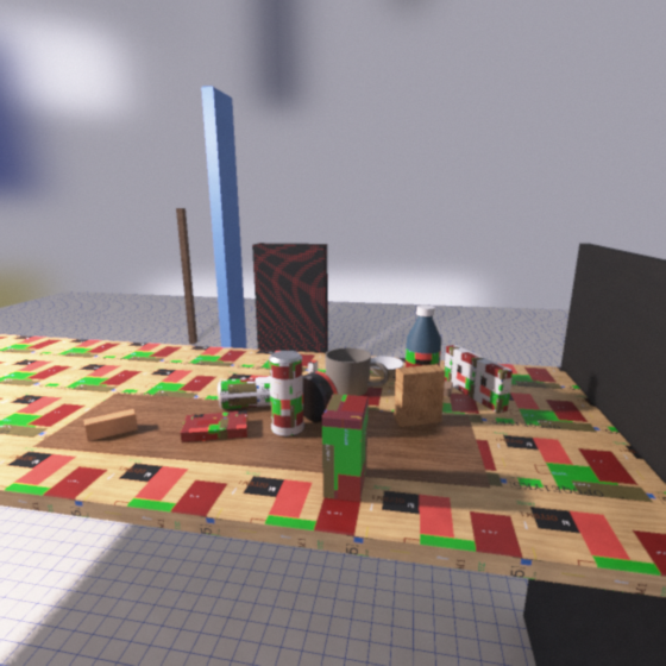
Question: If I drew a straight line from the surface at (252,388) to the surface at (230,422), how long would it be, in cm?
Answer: 9cm.

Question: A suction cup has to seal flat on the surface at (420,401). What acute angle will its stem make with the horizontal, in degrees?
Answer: 0 degrees.

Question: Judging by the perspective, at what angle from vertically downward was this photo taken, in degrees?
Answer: 74 degrees.

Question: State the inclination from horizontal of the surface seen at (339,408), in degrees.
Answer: 0 degrees.

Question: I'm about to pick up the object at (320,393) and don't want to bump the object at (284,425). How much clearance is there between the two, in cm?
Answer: 2cm.

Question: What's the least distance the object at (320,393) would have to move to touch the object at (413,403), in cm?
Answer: 10cm.

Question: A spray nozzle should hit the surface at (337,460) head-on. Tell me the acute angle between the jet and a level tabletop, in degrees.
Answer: 0 degrees.

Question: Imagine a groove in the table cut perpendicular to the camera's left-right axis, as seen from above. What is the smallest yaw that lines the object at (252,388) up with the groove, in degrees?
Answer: 80 degrees.

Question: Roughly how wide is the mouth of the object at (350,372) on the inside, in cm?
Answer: 9cm.

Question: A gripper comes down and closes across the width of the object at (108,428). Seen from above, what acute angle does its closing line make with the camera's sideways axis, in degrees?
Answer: 59 degrees.

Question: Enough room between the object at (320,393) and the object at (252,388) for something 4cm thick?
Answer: No.

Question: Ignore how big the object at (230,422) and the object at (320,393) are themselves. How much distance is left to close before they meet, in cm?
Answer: 8cm.

